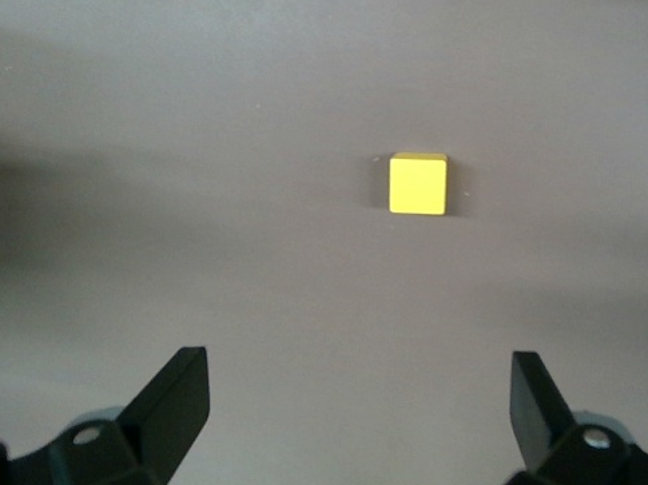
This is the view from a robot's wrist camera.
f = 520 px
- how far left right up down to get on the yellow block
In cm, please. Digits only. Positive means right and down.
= 3.1, -2.4
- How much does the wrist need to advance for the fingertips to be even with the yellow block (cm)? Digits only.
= 32.5
